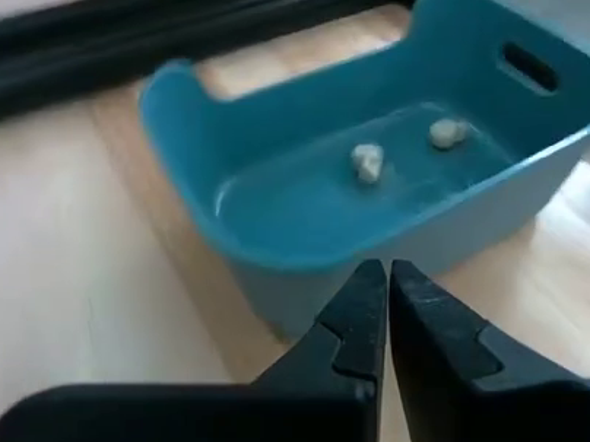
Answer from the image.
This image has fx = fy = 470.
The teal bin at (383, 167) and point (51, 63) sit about 18 centimetres from each other.
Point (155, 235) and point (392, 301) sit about 13 centimetres from each other.
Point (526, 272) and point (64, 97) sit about 24 centimetres from each other.
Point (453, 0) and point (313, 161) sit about 10 centimetres from each other.
